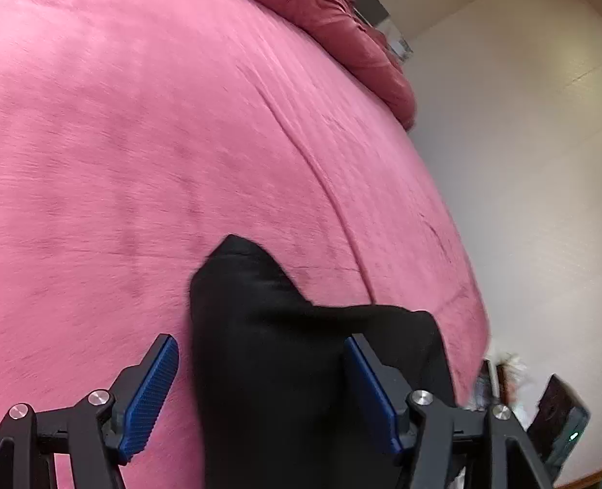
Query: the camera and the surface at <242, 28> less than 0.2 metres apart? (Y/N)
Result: N
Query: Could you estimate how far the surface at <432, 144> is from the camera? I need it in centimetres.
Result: Close to 190.9 centimetres.
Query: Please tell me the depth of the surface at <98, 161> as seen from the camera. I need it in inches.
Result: 6.0 inches, roughly.
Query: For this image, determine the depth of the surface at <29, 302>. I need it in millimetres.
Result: Looks like 96 millimetres.
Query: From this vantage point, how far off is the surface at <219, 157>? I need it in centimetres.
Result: Depth: 23.8 centimetres.
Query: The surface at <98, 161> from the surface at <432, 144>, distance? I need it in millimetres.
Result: Close to 2167 millimetres.
